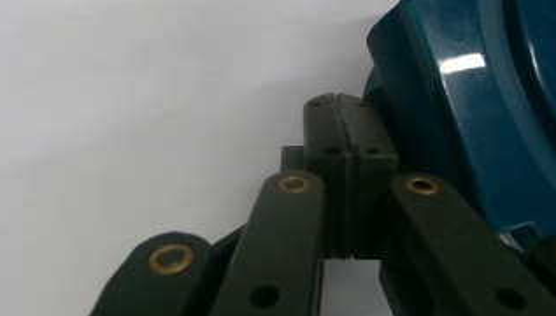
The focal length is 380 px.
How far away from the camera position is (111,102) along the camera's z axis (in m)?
0.146

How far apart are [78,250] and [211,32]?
95 mm

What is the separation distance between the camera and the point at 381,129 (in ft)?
0.307

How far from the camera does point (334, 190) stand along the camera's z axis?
0.281 ft

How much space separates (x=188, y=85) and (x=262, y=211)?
0.096 m

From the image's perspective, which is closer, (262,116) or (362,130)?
(362,130)

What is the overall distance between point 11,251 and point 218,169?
2.72 inches

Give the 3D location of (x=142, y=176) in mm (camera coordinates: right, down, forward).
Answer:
(-48, 6, 142)

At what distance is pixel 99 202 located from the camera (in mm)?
137

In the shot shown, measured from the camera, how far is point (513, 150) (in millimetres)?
79

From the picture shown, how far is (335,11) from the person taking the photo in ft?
0.576

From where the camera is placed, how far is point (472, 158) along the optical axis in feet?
0.254

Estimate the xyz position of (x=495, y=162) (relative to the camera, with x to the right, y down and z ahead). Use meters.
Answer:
(0.047, 0.001, 0.078)

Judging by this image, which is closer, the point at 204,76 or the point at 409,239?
the point at 409,239

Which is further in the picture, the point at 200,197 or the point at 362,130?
the point at 200,197

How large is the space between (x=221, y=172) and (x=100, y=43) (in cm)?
6.9

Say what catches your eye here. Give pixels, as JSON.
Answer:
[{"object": "lid", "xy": [555, 102]}]

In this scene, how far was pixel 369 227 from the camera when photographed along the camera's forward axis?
86 millimetres
